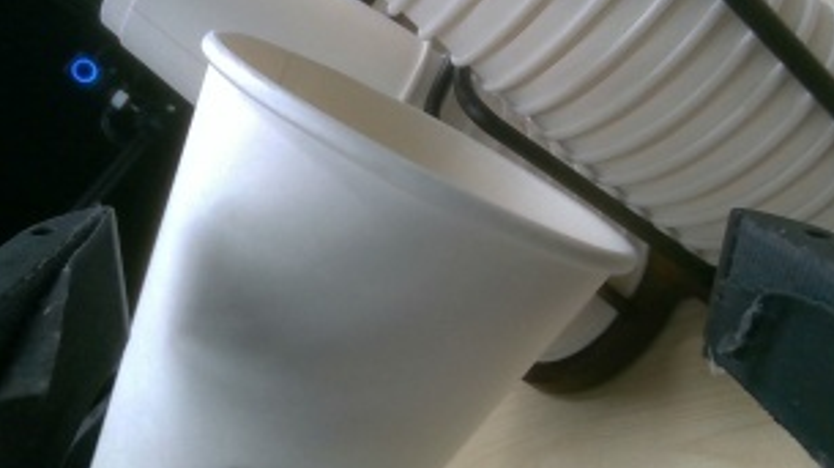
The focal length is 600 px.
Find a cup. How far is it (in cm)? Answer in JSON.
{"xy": [326, 318], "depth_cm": 8.5}
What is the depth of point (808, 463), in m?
0.162
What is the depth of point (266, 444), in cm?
9.3
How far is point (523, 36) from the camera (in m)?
0.168
